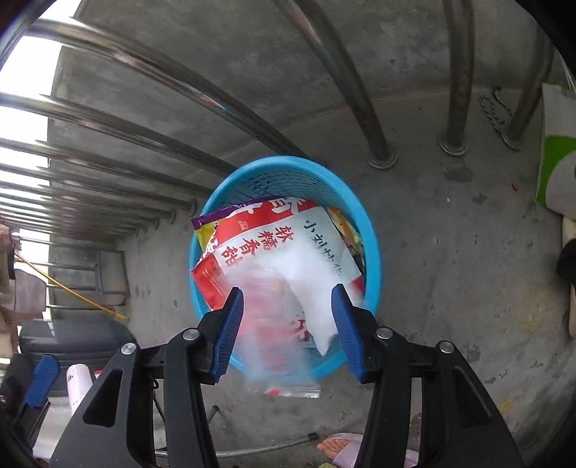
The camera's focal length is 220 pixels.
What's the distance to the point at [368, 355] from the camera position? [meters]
It's 0.066 meters away.

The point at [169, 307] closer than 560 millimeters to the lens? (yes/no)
no

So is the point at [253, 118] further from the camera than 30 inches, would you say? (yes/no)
no

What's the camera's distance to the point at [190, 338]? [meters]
I'd estimate 0.071 meters.

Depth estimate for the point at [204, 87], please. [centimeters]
The point at [204, 87] sits about 22.4 centimeters away.

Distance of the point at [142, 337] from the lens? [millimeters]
Around 875 millimeters.

